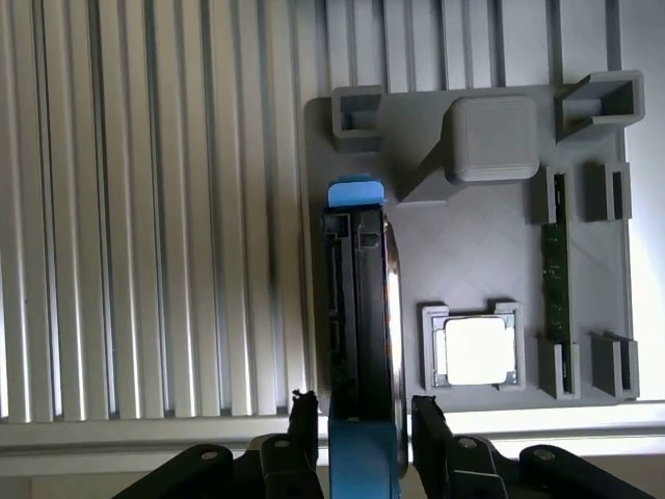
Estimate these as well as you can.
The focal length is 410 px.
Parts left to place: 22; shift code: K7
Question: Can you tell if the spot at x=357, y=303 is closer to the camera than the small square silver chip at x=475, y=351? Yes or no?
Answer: Yes.

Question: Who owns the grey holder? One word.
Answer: Unknown

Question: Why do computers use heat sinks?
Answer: Heat sinks draw heat away from hot components so they don't overheat.

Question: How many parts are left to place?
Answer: There are 22 parts left to place.

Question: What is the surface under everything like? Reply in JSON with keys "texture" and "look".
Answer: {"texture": "ridged", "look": "metallic"}

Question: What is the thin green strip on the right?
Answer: A memory stick

